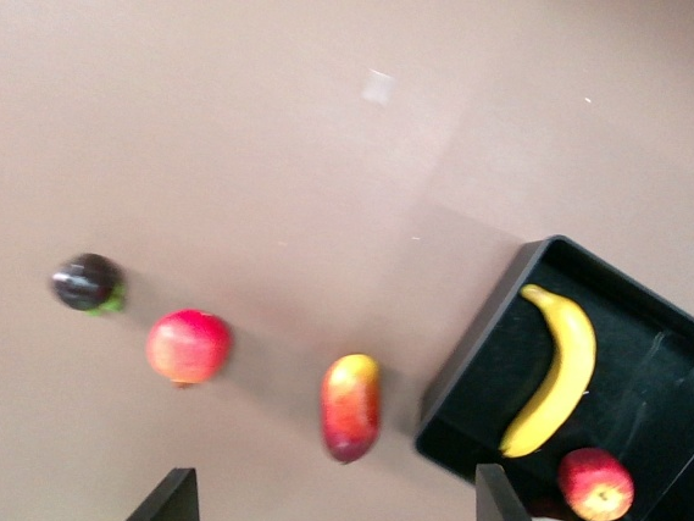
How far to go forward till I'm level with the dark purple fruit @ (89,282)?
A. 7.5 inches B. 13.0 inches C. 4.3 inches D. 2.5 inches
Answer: B. 13.0 inches
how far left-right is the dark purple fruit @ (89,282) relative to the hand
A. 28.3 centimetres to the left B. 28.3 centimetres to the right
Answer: A. 28.3 centimetres to the left
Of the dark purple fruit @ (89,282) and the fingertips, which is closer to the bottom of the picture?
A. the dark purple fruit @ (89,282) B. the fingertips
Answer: B. the fingertips
